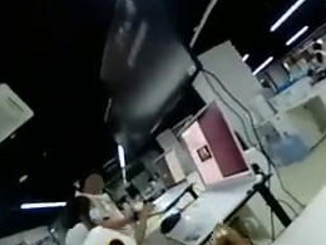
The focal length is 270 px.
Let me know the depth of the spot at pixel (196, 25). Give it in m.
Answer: 4.0 m
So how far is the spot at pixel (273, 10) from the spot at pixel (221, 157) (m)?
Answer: 4.9 m
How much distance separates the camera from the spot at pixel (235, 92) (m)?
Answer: 4.6 m
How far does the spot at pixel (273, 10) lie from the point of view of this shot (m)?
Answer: 4.6 m
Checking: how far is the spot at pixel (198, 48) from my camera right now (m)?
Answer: 5.0 m
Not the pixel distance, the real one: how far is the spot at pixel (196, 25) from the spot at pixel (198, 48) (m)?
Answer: 1.0 m
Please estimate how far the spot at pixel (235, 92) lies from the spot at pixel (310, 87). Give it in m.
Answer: 1.5 m
